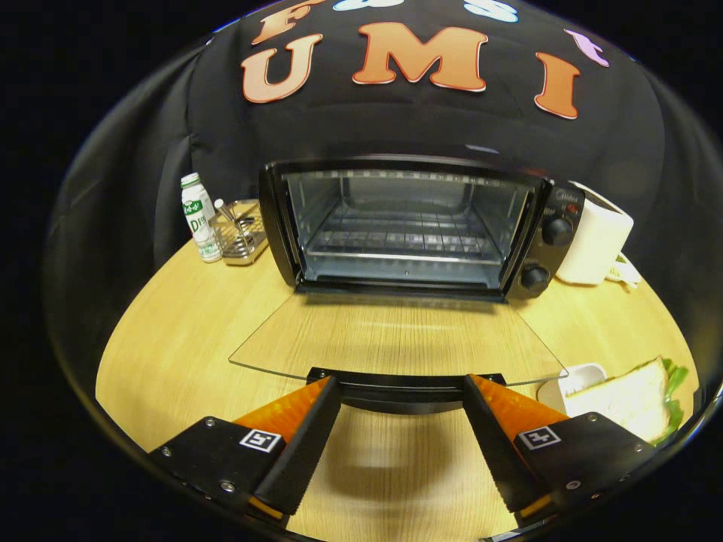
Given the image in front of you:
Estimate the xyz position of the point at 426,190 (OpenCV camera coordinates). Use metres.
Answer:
(0.105, -0.158, 0.385)

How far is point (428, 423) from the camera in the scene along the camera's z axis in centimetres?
17.2

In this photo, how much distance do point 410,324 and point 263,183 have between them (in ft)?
0.755

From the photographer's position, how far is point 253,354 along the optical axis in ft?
0.788

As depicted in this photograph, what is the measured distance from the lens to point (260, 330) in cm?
26.7

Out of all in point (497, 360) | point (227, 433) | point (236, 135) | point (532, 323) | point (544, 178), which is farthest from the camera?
point (236, 135)

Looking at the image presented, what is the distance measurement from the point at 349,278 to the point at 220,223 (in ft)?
0.749

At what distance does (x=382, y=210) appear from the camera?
427mm

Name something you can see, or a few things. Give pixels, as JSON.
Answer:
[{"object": "glass door", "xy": [392, 339]}]

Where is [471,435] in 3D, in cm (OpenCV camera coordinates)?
(9.1, 16.9, 15.6)

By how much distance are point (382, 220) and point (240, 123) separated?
68.0 centimetres

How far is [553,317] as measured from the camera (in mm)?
254

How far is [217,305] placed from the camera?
30.7 cm

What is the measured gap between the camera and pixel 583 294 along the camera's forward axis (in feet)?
0.925

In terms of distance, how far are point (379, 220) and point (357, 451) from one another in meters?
0.371

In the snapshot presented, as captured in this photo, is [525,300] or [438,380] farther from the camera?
[525,300]

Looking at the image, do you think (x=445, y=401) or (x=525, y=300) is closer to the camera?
(x=445, y=401)

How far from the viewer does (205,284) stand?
34.8 centimetres
